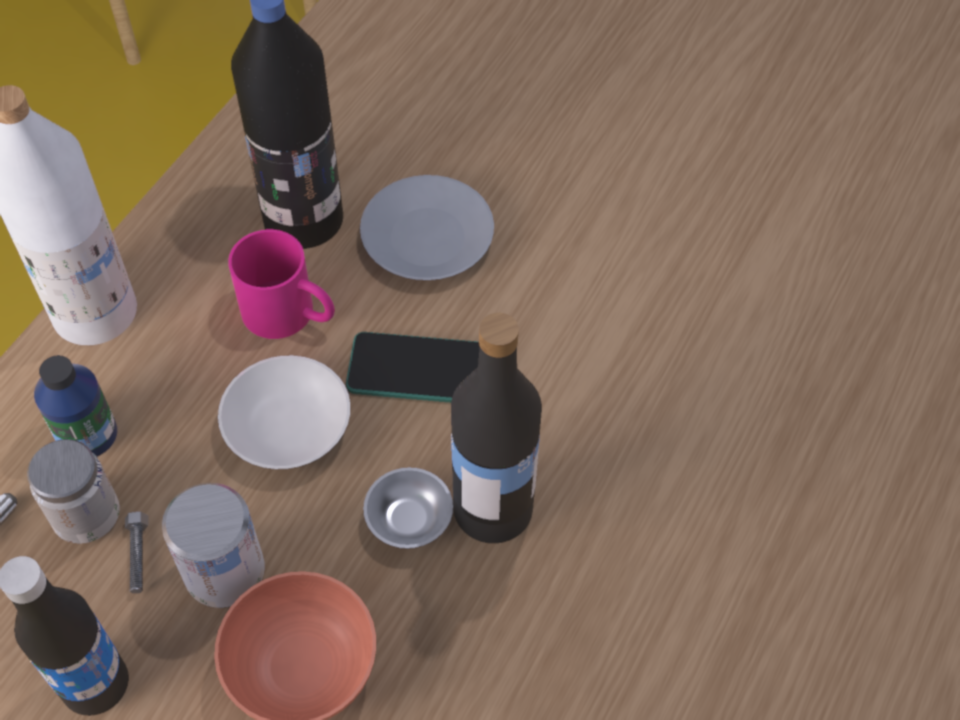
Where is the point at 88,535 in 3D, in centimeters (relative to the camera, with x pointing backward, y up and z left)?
(-121.7, -16.2, 36.1)

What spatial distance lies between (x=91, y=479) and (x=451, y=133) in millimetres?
592

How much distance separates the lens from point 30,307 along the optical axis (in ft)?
7.916

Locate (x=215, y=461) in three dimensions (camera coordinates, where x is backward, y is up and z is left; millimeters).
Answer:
(-1281, -98, 257)

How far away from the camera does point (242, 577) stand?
3.817 ft

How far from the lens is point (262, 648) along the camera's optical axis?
3.846 ft

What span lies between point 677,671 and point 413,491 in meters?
0.295

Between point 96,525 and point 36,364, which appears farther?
point 36,364

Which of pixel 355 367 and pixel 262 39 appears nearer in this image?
pixel 262 39

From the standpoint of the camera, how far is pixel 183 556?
1.111 meters

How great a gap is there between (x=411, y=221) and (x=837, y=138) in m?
0.501

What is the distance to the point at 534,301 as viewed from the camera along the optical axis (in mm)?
1387

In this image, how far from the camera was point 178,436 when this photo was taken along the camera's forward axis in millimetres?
1296

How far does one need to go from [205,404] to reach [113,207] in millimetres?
1343

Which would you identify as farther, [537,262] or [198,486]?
[537,262]

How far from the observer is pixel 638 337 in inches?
53.66

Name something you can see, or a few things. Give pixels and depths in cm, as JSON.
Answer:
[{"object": "bottle", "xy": [288, 125], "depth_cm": 126.3}, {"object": "jar", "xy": [73, 491], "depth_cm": 115.7}]

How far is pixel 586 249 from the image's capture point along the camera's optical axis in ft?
4.674
